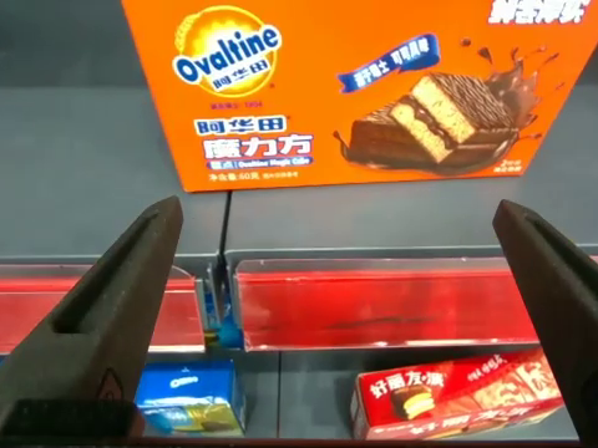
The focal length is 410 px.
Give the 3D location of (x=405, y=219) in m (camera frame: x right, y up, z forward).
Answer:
(0.052, 0.002, 0.198)

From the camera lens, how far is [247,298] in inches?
7.26

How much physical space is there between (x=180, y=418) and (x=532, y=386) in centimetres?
38.2

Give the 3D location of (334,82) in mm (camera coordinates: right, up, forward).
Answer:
(15, 59, 168)

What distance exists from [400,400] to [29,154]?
1.293ft

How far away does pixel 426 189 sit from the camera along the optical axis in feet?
0.69

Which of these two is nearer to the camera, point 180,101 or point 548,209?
point 180,101

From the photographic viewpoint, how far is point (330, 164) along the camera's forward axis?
201 millimetres

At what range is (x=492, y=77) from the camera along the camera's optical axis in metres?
0.17

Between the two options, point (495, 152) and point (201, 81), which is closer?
point (201, 81)

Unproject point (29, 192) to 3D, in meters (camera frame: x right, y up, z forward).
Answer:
(-0.141, 0.017, 0.217)

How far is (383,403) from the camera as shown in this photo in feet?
1.39

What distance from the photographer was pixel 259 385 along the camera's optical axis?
0.54 meters

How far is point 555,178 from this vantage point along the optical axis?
8.40 inches

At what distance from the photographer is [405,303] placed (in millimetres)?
186

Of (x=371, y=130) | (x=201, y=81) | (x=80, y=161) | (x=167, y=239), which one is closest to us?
(x=167, y=239)

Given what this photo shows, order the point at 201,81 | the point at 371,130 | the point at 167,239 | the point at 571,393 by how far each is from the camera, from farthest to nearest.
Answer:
the point at 371,130 > the point at 201,81 > the point at 167,239 > the point at 571,393

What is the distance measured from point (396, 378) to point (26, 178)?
1.264 feet

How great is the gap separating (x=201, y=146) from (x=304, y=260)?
7.2 centimetres

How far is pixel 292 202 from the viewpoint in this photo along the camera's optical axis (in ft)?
0.68

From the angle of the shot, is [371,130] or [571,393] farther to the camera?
[371,130]

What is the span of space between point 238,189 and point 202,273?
4.8 centimetres
